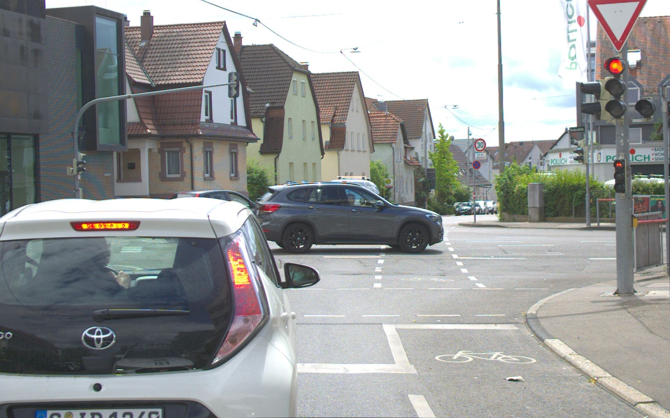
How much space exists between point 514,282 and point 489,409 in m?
11.8

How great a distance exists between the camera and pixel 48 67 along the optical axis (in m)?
47.2

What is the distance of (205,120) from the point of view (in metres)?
61.9

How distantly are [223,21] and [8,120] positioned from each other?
2341 centimetres

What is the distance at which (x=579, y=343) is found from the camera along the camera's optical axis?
1158 centimetres

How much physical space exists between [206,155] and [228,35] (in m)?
7.11

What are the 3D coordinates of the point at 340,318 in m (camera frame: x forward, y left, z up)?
(14.15, -0.09, -1.34)

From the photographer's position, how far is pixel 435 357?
1098 centimetres

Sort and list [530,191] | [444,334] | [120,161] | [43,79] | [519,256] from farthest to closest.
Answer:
[120,161] > [530,191] > [43,79] > [519,256] > [444,334]

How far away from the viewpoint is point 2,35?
43.8 m

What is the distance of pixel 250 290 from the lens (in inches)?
199

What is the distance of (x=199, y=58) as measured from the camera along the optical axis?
63765mm

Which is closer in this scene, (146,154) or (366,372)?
(366,372)

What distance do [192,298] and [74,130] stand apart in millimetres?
46094

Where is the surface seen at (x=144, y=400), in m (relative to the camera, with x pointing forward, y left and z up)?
(4.77, 0.75, -0.78)

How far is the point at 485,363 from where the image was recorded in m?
10.7

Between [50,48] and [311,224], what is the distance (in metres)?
23.8

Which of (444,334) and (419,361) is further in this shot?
(444,334)

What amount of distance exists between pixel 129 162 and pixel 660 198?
97.4 ft

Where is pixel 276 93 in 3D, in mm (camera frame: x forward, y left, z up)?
(76358, 3606, 7052)

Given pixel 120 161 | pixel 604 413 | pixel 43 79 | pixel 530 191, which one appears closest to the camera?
pixel 604 413

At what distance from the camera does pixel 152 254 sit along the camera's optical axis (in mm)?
5045

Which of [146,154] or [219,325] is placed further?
[146,154]
